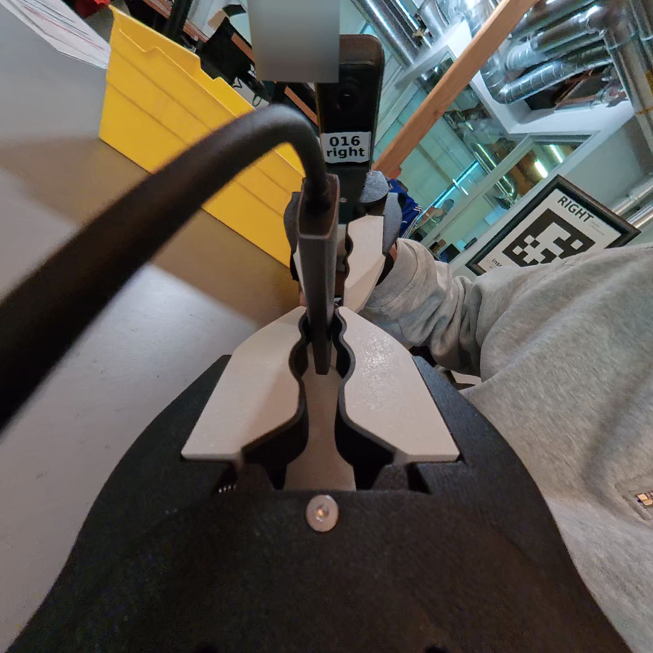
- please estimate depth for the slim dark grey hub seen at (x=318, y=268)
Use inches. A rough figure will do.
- 3 inches
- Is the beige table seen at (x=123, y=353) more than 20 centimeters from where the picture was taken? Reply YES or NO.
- NO
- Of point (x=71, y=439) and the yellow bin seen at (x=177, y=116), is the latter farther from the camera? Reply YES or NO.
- YES
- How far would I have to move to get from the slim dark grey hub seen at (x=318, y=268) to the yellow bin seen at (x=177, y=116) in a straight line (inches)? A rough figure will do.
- 12 inches
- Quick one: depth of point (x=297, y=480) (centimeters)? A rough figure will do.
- 17 centimeters
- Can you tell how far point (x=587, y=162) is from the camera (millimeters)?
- 2416 millimeters
